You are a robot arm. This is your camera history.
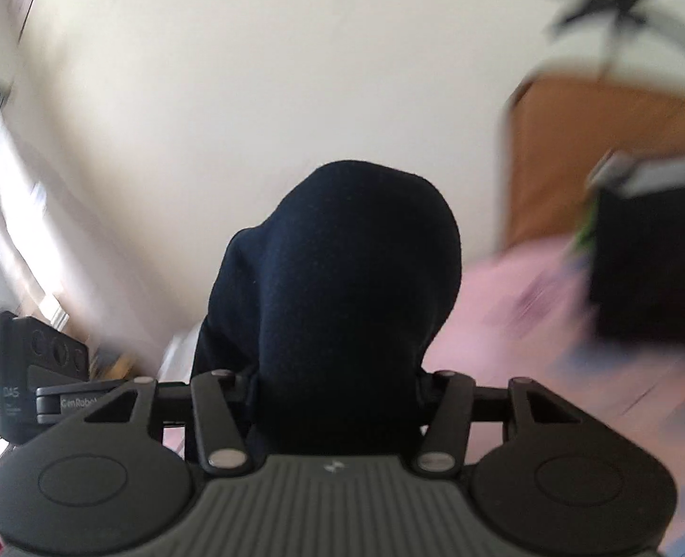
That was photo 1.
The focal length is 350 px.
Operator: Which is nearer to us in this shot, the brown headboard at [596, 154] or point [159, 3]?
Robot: the brown headboard at [596, 154]
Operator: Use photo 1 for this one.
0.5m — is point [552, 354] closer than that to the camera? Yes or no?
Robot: yes
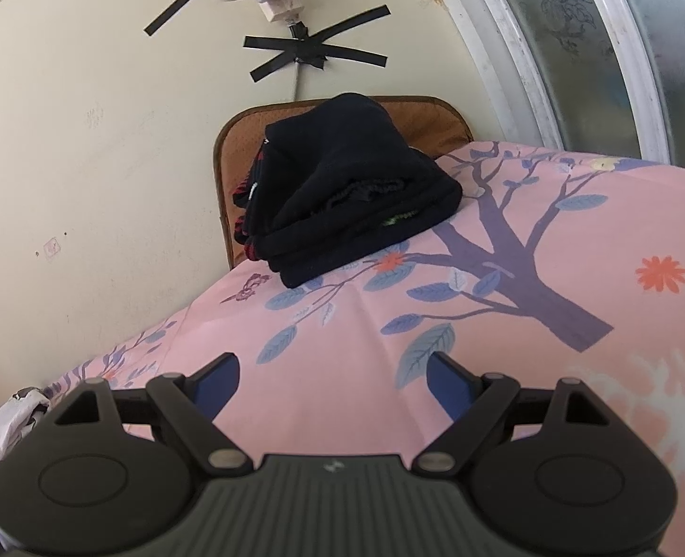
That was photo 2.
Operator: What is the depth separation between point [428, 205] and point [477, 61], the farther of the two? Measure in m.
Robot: 0.173m
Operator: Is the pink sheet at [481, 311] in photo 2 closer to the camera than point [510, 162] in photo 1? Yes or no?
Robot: yes
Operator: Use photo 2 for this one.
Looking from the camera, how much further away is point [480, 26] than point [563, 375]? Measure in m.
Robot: 0.278m
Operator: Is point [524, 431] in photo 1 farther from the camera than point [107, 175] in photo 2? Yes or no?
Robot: no
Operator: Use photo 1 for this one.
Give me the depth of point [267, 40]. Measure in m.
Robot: 0.374m
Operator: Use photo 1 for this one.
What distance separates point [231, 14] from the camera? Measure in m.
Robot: 0.362m
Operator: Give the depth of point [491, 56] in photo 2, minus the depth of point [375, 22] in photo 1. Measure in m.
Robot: 0.109m
